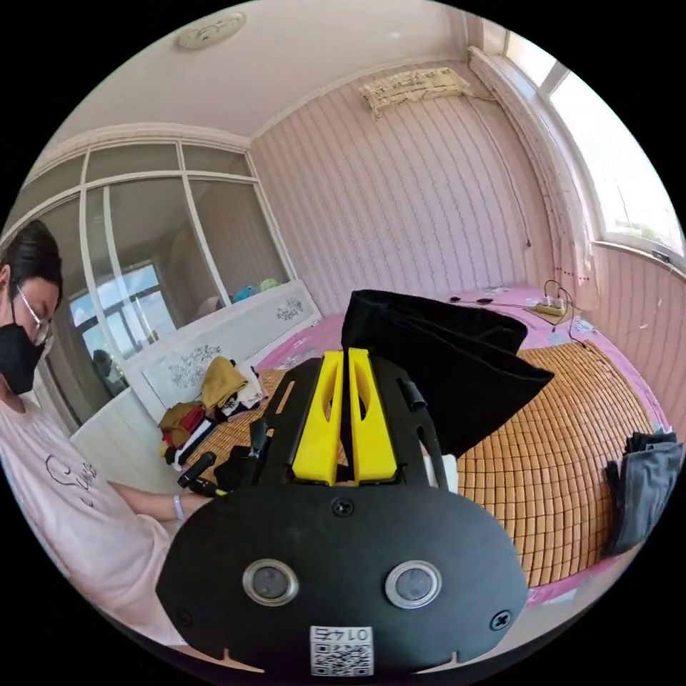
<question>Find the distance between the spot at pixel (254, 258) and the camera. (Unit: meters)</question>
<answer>The spot at pixel (254, 258) sits about 1.94 metres away.</answer>
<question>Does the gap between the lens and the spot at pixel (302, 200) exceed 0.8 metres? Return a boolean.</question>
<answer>True</answer>
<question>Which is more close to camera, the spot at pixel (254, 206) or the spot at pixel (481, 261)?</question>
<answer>The spot at pixel (481, 261) is in front.</answer>
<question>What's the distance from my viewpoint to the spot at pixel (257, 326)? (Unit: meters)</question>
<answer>I'd estimate 1.77 metres.</answer>
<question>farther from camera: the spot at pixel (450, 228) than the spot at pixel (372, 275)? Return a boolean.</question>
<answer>False</answer>
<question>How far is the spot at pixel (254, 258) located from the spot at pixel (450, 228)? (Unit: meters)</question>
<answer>I get 2.03 metres.</answer>
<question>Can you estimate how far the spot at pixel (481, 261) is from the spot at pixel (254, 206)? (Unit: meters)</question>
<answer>My estimate is 2.55 metres.</answer>
